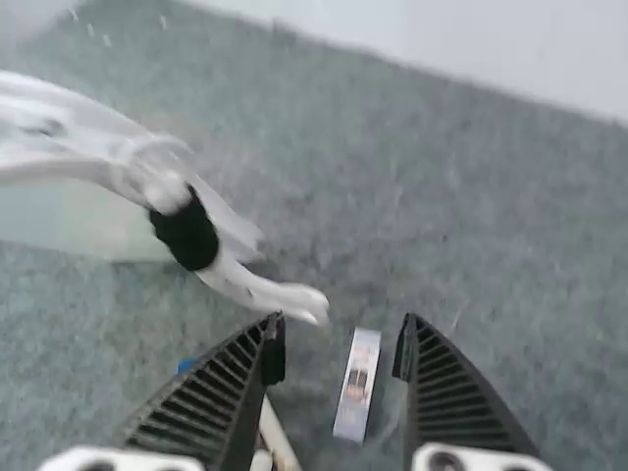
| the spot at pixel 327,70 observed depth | 43 centimeters |
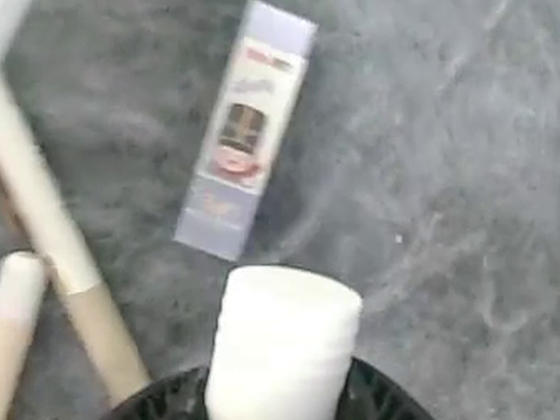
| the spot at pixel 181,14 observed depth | 20 centimeters |
